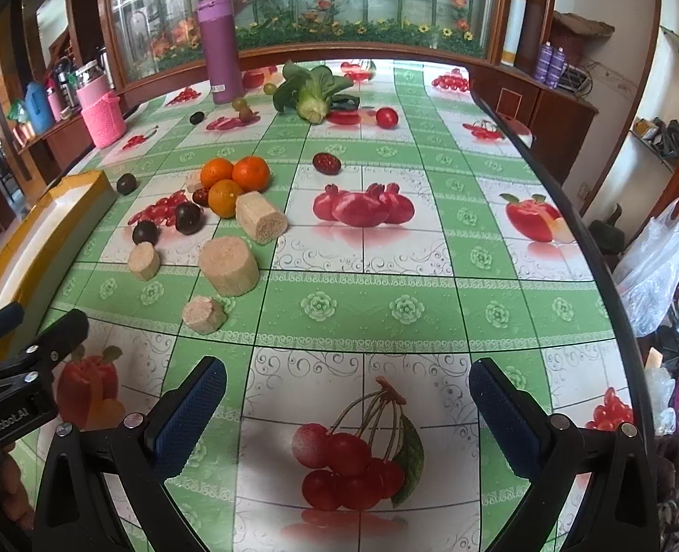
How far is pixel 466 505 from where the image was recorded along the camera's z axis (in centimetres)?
10.9

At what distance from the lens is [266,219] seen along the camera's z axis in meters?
0.205

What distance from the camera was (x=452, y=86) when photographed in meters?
0.449

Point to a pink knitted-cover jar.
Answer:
(99, 111)

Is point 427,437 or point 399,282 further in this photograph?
point 399,282

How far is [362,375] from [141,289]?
0.184 meters

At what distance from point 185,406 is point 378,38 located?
1.362 metres

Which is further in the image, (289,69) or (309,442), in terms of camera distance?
(289,69)

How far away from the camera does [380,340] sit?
0.173 metres

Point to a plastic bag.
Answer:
(654, 266)

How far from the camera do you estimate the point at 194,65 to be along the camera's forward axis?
2.972 feet

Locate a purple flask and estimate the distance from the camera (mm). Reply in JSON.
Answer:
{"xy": [220, 50], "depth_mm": 353}

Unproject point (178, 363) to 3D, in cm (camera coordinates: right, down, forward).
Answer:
(-10.4, 5.6, 16.1)

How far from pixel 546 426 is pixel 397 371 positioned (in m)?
0.107

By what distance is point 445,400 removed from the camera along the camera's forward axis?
14.7 centimetres

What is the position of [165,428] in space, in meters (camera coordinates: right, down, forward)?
(-0.049, 0.042, 0.062)

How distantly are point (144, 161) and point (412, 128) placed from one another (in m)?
0.381

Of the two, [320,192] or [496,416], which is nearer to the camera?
[496,416]

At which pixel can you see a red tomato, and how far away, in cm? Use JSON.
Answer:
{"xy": [387, 117], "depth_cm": 32.9}

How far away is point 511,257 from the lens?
0.213 m

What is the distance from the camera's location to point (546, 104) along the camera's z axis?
2.871 ft
